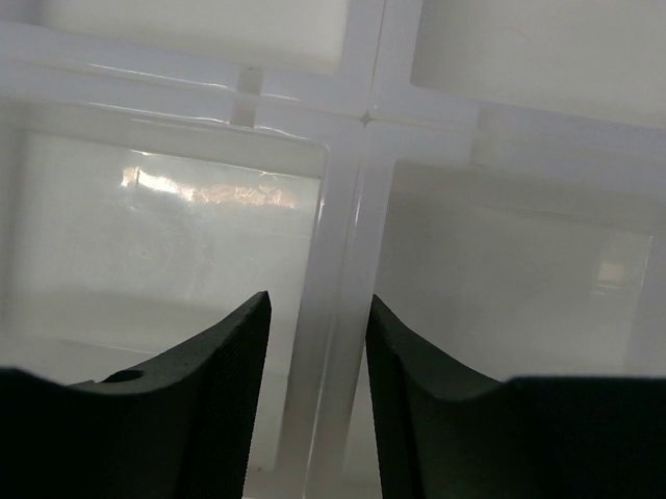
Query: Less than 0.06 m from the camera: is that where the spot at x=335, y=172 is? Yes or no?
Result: No.
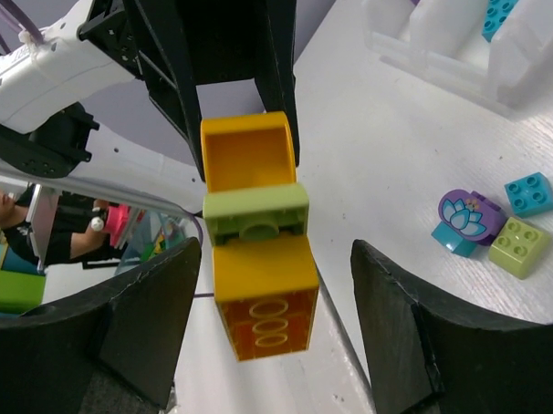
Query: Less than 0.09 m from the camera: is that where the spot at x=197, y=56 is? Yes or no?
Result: No.
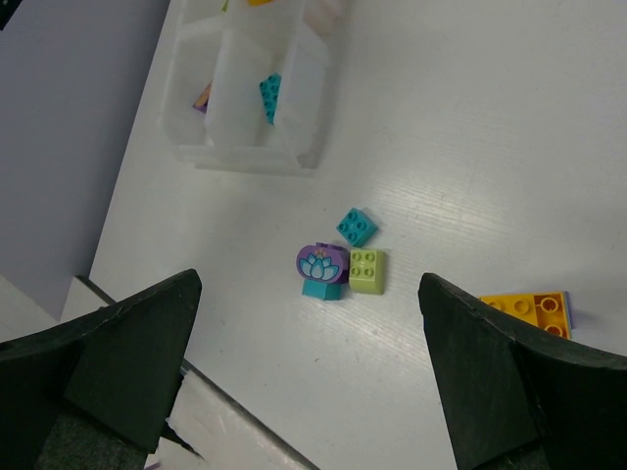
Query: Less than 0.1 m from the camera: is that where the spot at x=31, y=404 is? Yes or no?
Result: Yes.
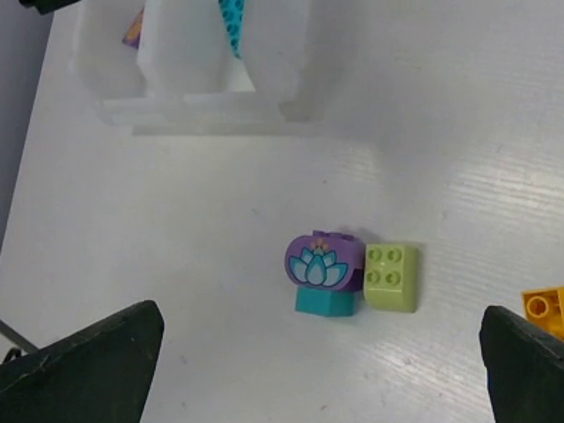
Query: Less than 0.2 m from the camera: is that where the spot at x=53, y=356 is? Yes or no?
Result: Yes.
